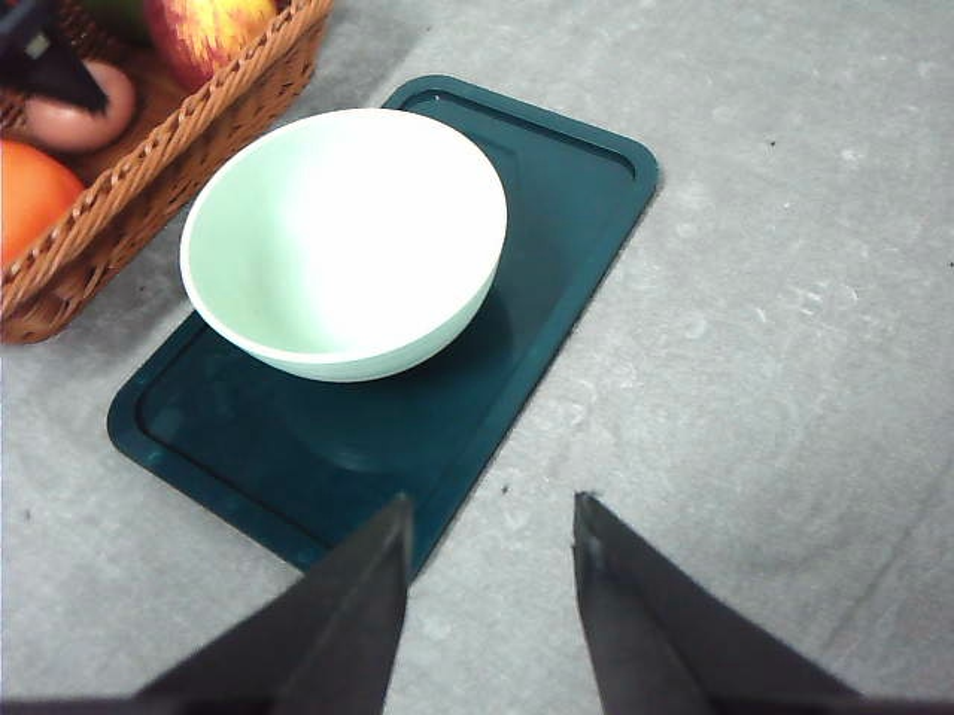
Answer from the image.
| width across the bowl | 12.7 cm |
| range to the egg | 36.6 cm |
